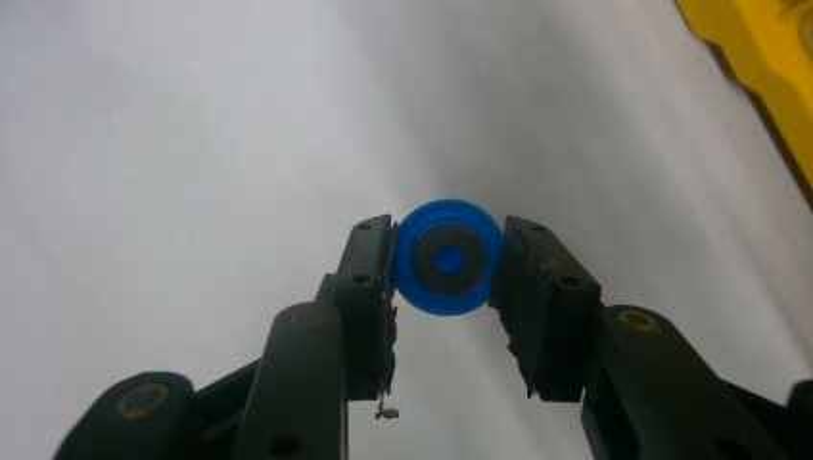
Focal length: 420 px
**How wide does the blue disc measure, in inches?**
0.8 inches

